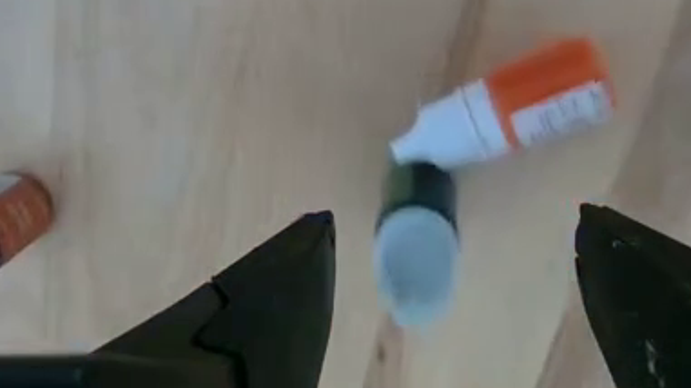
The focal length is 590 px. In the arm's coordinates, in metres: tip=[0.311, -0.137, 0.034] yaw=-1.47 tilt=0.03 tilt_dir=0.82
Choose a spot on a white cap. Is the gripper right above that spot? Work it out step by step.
White cap: at (418, 247)
Where the gripper would land: (441, 151)
Error right in the image ≈ -0.006 m
Error up in the image ≈ -0.013 m
Image right, in the arm's axes = (cos(yaw), sin(yaw)) = (cos(-1.47), sin(-1.47)) = (0.101, -0.995)
Image up, in the arm's axes = (-sin(yaw), cos(yaw)) = (0.995, 0.101)
Move = error right × image right + error up × image up = -0.006 × (0.101, -0.995) + (-0.013) × (0.995, 0.101) = (-0.014, 0.005) m
Target = tip + move = (0.311, -0.137) + (-0.014, 0.005) = (0.297, -0.132) m
Length of the move = √((-0.014)² + 0.005²) = 0.015 m
Lined up (within 0.02 m)? 0.015 < 0.02, so yes
